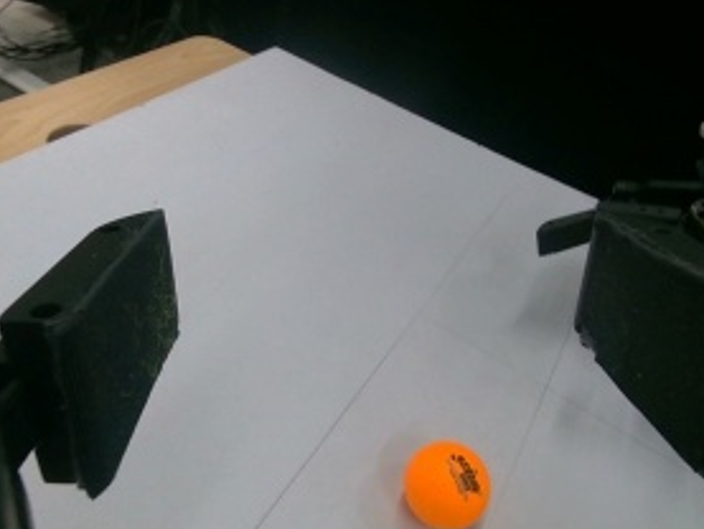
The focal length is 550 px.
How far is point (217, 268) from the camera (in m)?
0.359
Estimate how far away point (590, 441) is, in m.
0.321
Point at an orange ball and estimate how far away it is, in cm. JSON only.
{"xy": [446, 481], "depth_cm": 24.4}
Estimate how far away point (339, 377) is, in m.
0.316
